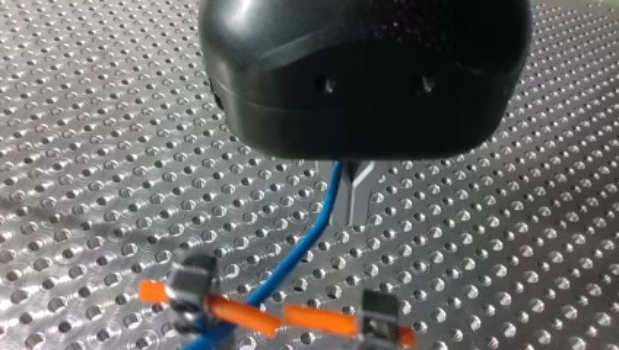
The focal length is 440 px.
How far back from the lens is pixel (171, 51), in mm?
It's about 398mm away.
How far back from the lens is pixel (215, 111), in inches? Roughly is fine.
Roughly 14in from the viewpoint.
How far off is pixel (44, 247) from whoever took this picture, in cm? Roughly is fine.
I'd estimate 25cm.
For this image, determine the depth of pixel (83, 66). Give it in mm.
It's 369mm away.
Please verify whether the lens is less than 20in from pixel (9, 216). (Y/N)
Y
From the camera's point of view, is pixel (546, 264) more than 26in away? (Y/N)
N
